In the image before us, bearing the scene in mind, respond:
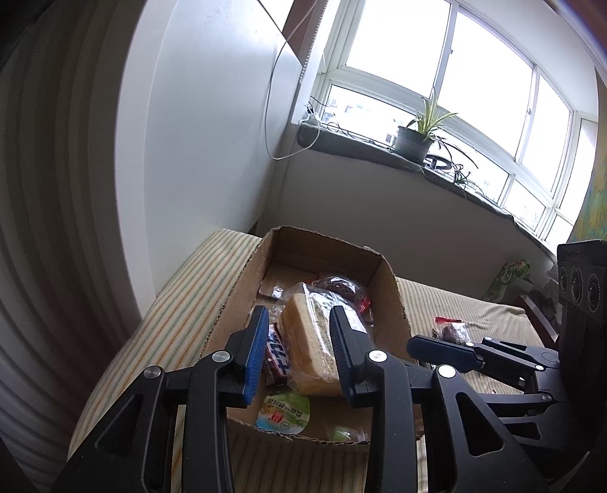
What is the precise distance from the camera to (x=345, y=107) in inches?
49.11

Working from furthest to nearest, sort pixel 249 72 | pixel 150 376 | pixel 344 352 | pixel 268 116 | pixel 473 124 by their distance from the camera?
1. pixel 473 124
2. pixel 268 116
3. pixel 249 72
4. pixel 344 352
5. pixel 150 376

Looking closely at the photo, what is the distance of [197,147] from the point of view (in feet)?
0.791

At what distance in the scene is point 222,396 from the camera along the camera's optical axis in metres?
0.065

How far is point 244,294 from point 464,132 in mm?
1739

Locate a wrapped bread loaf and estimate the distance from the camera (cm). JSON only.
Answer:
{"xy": [311, 341], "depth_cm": 17.9}

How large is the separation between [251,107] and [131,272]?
0.336m

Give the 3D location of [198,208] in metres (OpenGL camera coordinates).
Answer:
(-0.143, 0.063, -0.310)

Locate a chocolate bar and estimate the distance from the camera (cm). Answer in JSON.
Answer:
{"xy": [276, 357], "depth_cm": 18.1}

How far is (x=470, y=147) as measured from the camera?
120.3 centimetres

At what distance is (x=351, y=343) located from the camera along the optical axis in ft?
0.289

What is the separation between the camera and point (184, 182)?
0.245 m

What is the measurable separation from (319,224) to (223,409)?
0.789m

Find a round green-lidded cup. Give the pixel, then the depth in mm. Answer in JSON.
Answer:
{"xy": [285, 411], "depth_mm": 148}

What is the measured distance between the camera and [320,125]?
3.323 feet

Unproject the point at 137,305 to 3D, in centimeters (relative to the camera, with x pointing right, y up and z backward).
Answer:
(-16.5, -5.5, -19.4)

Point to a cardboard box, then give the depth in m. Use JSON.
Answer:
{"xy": [386, 273], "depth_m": 0.300}

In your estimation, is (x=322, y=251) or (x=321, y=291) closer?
(x=321, y=291)

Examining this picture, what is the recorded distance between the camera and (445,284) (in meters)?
0.884

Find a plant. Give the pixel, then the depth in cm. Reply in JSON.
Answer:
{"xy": [413, 140], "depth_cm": 69.2}

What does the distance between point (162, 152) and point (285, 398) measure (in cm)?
24.3

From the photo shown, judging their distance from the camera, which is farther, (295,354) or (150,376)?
(295,354)
